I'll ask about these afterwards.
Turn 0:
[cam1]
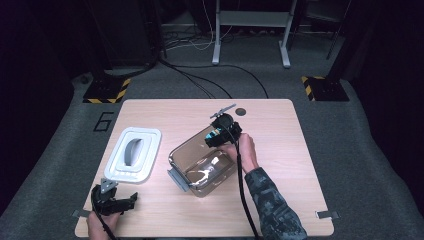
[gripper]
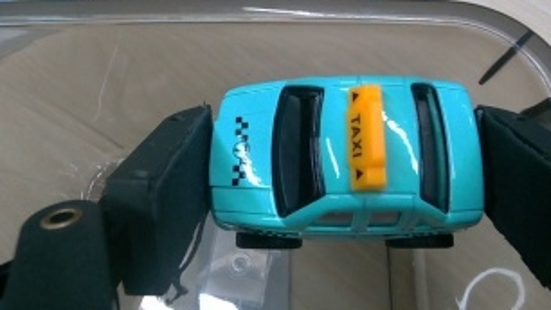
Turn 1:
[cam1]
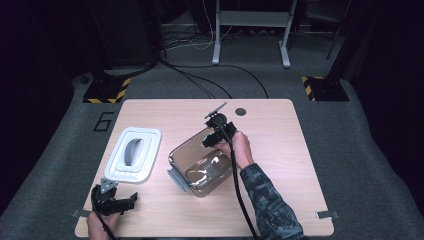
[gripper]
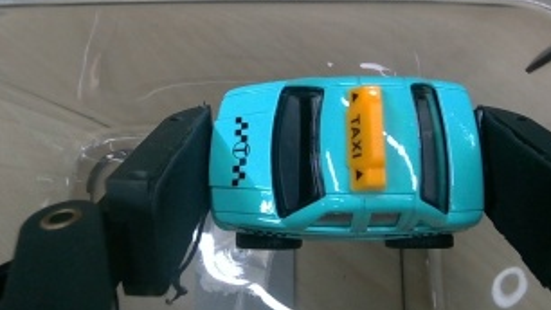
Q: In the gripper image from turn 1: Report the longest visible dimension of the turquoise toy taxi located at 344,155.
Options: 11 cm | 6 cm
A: 6 cm
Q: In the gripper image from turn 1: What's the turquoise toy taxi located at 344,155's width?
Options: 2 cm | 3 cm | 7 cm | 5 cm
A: 3 cm
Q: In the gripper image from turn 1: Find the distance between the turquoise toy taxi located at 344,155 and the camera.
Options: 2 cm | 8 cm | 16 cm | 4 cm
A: 8 cm
